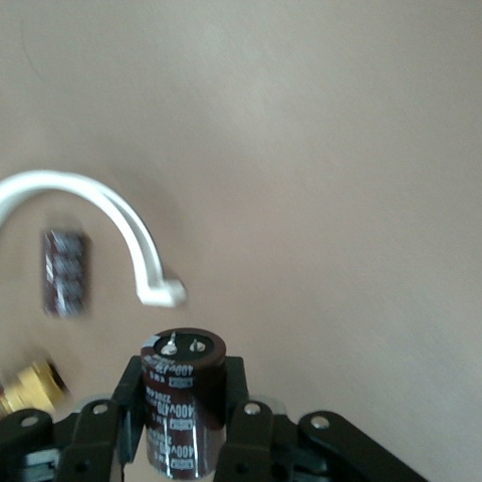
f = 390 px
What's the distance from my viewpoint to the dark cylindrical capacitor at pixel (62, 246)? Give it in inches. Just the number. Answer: 11.1
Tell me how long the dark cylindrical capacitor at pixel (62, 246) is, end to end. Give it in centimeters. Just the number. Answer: 6.3
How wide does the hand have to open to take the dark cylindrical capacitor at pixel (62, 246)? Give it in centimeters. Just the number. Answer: 3.0
